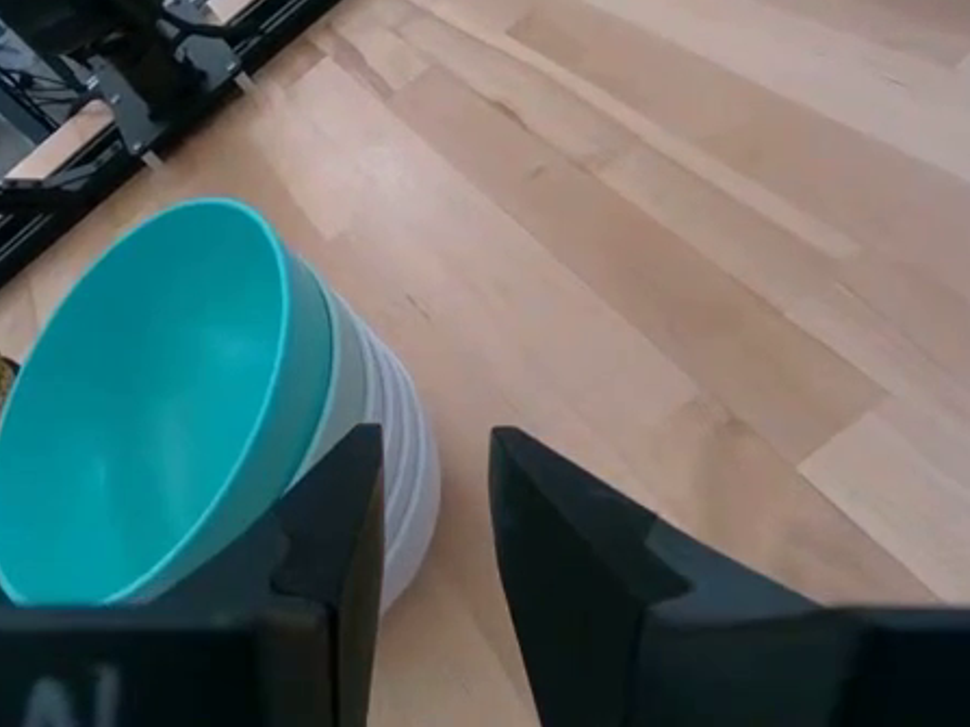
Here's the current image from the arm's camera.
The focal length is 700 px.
### What forward advance puts the fingertips level with the teal bowl seen at 170,391? I need it in meters.
about 0.168 m

### right of the claw: the teal bowl seen at 170,391?
no

